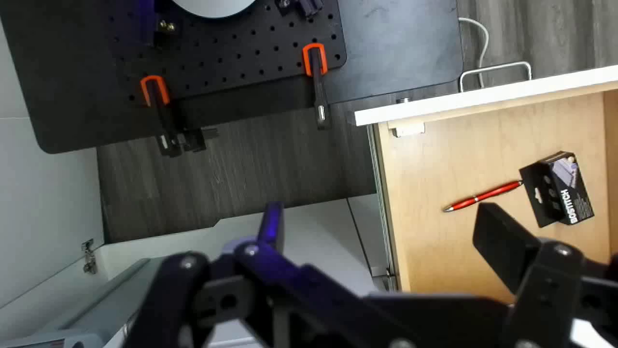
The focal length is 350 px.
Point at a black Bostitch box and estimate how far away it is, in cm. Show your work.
Pixel: (560, 191)
Opposite edges: (544, 158), (570, 225)
Size in pixels = sqrt((570 - 544)**2 + (225 - 158)**2) = 72 px
Actual size ~ 11.2 cm
Depth = focal length * actual size / size in pixels = 350 * 11.2 / 72 = 54.4 cm
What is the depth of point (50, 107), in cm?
50.7
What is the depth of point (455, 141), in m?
0.57
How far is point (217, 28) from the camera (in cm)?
46.1
